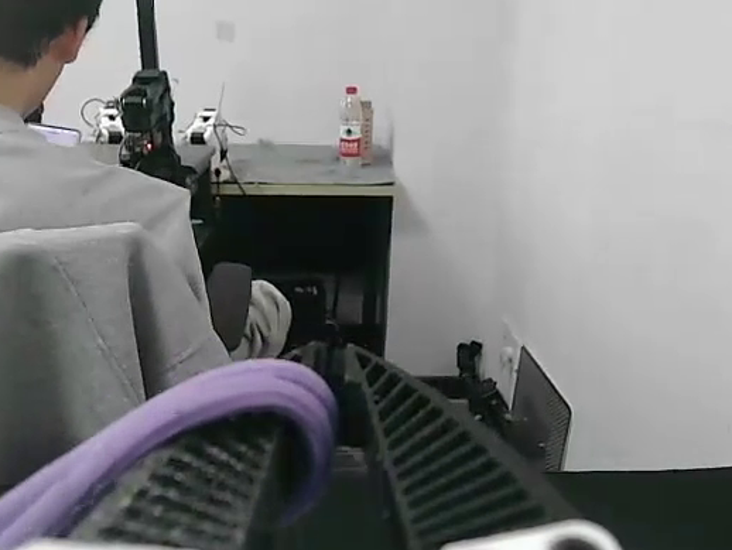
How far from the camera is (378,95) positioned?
1966mm

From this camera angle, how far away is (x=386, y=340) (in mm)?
1862

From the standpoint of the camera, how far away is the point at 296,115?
202.3 cm

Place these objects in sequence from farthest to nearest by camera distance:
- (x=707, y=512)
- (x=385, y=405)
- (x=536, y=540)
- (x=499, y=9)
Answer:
(x=499, y=9) → (x=707, y=512) → (x=385, y=405) → (x=536, y=540)

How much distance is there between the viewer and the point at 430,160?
1.671 metres

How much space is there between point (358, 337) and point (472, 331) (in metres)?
0.359

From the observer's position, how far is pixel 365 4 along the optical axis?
1.887 metres

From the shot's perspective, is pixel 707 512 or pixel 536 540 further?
pixel 707 512

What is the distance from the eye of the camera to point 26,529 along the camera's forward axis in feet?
0.301

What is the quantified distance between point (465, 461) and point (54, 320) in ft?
1.617

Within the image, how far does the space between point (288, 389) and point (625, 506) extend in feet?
1.316

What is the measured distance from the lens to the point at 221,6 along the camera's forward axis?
1.954 m

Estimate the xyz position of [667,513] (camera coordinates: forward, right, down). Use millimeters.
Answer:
(430, 205, 162)

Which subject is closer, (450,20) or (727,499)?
(727,499)

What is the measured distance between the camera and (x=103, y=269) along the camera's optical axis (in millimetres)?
545

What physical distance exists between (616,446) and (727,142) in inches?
20.11

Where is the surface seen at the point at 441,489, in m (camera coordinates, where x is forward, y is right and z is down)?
(0.094, 0.011, 0.031)

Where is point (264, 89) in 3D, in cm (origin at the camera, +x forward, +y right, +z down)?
(201.2, -31.8, -58.4)

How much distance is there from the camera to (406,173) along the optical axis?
1.690 meters

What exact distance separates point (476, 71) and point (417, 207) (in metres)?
0.382

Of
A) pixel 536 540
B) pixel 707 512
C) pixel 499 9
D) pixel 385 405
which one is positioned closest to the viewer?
pixel 536 540

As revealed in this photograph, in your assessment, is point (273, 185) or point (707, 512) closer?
point (707, 512)

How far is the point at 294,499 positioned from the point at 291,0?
2.014 meters
